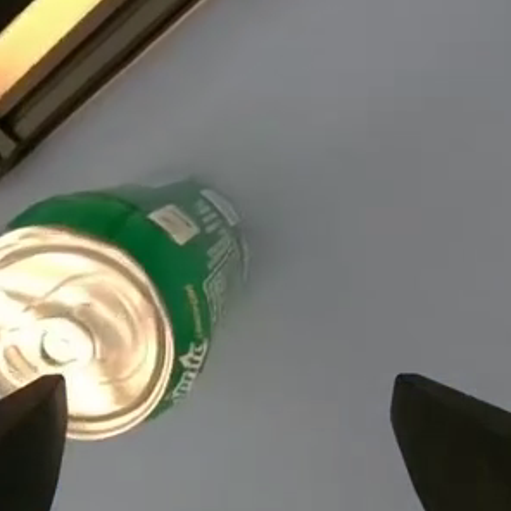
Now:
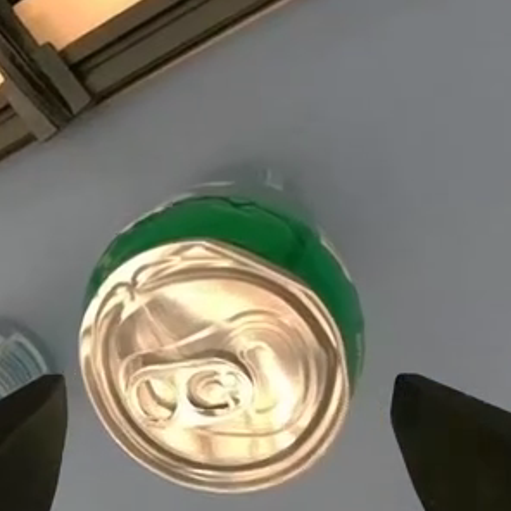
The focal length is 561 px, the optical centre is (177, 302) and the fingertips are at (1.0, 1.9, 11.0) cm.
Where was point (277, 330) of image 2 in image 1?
[102, 289]
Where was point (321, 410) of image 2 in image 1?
[159, 354]
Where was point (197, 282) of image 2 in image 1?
[33, 259]
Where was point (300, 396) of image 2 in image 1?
[137, 344]
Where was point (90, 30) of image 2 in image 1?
[9, 88]
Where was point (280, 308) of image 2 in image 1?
[102, 270]
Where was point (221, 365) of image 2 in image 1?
[62, 324]
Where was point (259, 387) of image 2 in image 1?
[99, 339]
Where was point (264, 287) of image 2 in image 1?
[87, 255]
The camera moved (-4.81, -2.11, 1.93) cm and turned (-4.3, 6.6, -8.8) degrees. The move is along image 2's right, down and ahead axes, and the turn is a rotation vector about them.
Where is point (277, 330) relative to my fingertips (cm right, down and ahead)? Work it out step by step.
Same point in image 1: (102, 289)
Lens distortion: small
Corrected for the turn = (102, 289) rotated by (4.3, -6.6, 8.8) degrees = (41, 229)
Parallax in x = 41 - 277 = -236 px
Pixels from centre = 41 - 177 = -136 px
Depth = (focal length × move right - pixels from centre × move ahead) / parallax = (561 × (-4.81) - (-136) × 1.93) / (-236) = (-2698.41 - (-262.48)) / (-236) = -2435.93 / (-236) = 10.3 cm
Right of the camera = (x - centre x) × depth / focal length = (277 - 177) × 10.3 / 561 = 1.8 cm
Down from the camera = (y - centre y) × depth / focal length = (330 - 302) × 10.3 / 561 = 0.5 cm
Offset = (right, down, depth) - fingertips = (1.8, 0.5, 10.3) - (1.0, 1.9, 11.0) = (0.8, -1.4, -0.7) cm
If I closed now, would that point be between the fingertips? maybe
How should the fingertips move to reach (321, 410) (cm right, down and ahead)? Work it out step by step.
Same point in image 1: (159, 354)
Lens distortion: small
Corrected for the turn = (159, 354) rotated by (4.3, -6.6, 8.8) degrees = (90, 304)
Parallax in x = 90 - 321 = -231 px
Pixels from centre = 90 - 177 = -87 px
Depth = (focal length × move right - pixels from centre × move ahead) / parallax = (561 × (-4.81) - (-87) × 1.93) / (-231) = (-2698.41 - (-167.91)) / (-231) = -2530.5 / (-231) = 11.0 cm
Right of the camera = (x - centre x) × depth / focal length = (321 - 177) × 11.0 / 561 = 2.8 cm
Down from the camera = (y - centre y) × depth / focal length = (410 - 302) × 11.0 / 561 = 2.1 cm
Offset = (right, down, depth) - fingertips = (2.8, 2.1, 11.0) - (1.0, 1.9, 11.0) = (1.8, 0.2, 0.0) cm
If I closed now, would that point be between the fingertips? yes
